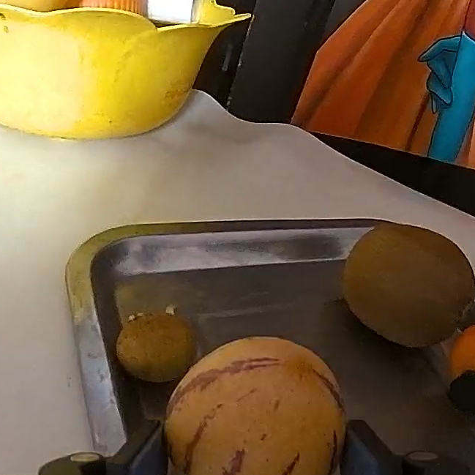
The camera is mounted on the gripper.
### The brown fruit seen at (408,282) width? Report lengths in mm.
About 58 millimetres across.

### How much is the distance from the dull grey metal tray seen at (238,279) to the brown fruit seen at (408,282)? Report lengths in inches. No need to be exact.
3 inches

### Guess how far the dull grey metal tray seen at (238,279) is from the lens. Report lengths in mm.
Roughly 262 millimetres.

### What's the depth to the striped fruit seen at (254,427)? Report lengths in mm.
Somewhere near 131 millimetres.

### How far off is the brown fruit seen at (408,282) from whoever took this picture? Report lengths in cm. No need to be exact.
The brown fruit seen at (408,282) sits about 23 centimetres away.

